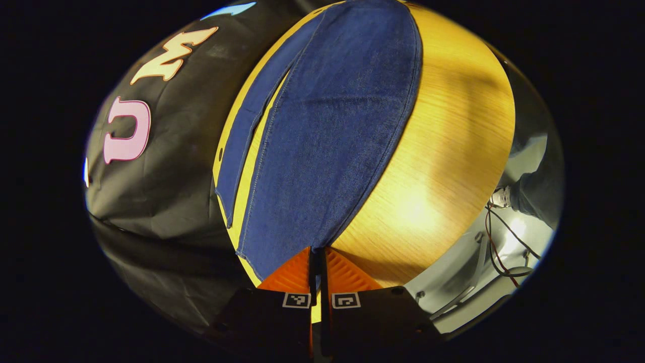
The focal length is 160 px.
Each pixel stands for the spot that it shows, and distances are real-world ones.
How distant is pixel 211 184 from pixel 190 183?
119 mm

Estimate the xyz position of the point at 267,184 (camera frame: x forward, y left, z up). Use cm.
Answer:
(22.0, 7.7, 0.1)

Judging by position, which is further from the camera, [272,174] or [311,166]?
[272,174]

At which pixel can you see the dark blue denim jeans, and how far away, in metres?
[327, 136], 0.148 metres

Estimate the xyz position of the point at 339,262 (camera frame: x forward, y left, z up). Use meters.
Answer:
(0.108, -0.014, -0.067)

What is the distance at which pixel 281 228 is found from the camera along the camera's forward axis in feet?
0.629

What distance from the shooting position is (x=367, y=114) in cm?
12.0

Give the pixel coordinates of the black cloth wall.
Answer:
(166, 166)

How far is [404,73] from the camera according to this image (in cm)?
9.0

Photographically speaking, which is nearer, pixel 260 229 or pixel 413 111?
pixel 413 111

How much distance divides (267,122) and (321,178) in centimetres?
16.3

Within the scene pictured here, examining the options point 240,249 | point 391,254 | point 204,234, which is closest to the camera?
point 391,254

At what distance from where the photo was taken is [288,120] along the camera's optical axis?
0.647 feet

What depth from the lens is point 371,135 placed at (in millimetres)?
117

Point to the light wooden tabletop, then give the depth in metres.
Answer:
(443,151), 0.080 metres

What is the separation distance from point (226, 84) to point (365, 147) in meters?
0.693

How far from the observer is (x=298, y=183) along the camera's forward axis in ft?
0.571

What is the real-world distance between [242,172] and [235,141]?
0.422 ft

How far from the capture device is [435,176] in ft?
0.279

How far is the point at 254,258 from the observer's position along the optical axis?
0.250 m
